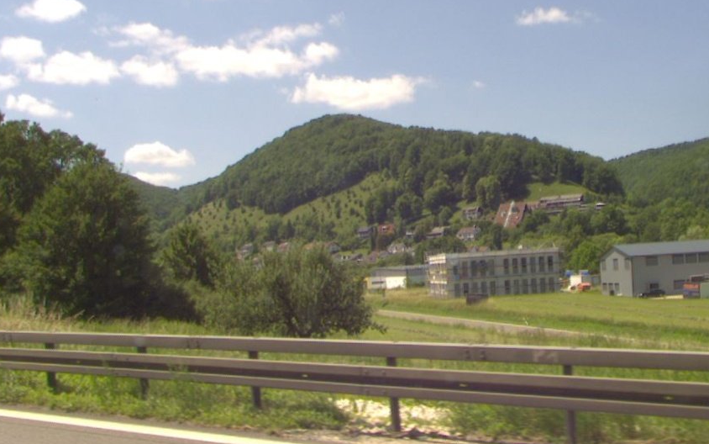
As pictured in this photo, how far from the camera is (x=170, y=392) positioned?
11060 millimetres

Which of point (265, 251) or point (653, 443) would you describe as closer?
point (653, 443)

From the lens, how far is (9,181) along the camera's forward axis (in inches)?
2576

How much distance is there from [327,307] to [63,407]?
37960 millimetres

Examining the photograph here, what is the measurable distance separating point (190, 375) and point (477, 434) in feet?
11.7

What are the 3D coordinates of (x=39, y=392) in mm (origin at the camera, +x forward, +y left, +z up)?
(11277, 4267, -2238)

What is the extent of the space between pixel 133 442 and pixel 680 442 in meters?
5.52

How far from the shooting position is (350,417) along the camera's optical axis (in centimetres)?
953

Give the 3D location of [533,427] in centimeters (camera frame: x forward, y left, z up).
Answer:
(844, -188, -208)

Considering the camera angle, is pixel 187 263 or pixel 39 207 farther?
pixel 187 263

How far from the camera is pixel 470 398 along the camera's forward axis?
26.0 feet

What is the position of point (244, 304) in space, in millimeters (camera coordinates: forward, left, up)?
(47711, 6309, -4659)

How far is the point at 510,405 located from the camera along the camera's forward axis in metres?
7.67

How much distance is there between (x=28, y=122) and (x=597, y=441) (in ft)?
229

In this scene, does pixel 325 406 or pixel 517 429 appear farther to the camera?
pixel 325 406

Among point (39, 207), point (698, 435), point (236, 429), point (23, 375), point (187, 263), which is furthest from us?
point (187, 263)

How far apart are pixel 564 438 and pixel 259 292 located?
43.8 metres

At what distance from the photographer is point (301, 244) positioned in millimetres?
52902

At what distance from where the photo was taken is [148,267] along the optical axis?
179ft

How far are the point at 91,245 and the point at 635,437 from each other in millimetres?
49868

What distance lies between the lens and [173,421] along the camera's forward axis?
31.6 feet

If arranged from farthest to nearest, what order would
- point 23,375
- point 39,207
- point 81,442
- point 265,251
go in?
point 39,207 → point 265,251 → point 23,375 → point 81,442

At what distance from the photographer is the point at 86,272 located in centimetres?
5347
